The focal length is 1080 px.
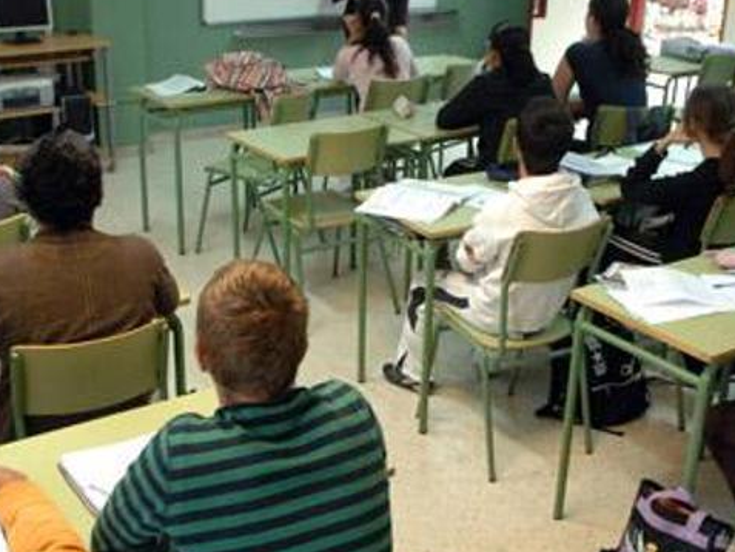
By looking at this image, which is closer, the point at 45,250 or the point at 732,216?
the point at 45,250

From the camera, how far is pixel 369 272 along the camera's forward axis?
541cm

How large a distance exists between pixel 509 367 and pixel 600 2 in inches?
71.0

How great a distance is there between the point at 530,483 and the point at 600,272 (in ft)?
2.83

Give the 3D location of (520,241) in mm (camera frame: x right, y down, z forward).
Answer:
(462, -105, 3311)

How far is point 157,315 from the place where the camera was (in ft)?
8.82

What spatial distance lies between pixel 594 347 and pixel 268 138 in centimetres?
179

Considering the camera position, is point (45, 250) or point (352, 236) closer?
point (45, 250)

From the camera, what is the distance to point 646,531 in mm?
2832

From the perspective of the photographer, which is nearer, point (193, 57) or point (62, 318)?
point (62, 318)

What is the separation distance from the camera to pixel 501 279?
3395 mm

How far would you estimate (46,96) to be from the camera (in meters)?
6.64

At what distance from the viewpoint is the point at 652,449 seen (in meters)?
3.76

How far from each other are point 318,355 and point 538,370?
0.89 meters

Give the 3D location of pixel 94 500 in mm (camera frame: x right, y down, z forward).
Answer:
(-493, 405, 1939)

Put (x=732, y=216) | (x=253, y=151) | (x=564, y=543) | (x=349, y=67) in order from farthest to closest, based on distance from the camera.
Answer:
(x=349, y=67) → (x=253, y=151) → (x=732, y=216) → (x=564, y=543)

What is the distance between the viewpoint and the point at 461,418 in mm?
3951

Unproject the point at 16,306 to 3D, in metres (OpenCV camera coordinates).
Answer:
(-0.82, 0.07, 2.49)

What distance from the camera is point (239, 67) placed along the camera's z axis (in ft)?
18.6

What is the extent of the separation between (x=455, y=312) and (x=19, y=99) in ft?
13.0

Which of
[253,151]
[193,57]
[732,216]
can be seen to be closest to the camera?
[732,216]

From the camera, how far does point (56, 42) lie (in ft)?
22.1

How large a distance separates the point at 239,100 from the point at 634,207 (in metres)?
2.35
